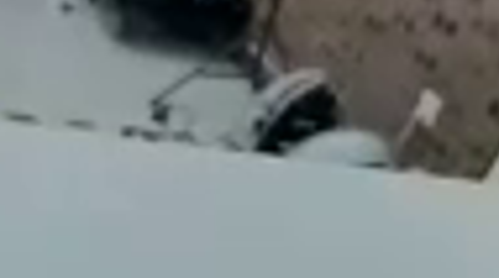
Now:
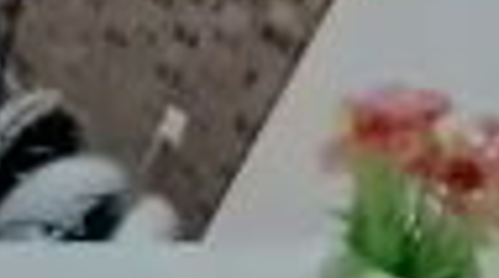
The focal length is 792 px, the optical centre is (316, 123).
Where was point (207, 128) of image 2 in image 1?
[461, 112]
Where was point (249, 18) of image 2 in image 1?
out of view
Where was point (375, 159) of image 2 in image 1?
out of view
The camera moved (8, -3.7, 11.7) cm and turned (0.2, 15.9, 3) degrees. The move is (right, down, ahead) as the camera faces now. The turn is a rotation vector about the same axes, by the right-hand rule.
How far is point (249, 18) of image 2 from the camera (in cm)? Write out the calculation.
Same point in image 1: out of view, so can't triangulate
Depth ≈ 199.4 cm
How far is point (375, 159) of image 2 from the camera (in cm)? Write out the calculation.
Same point in image 1: out of view, so can't triangulate
Depth ≈ 46.5 cm
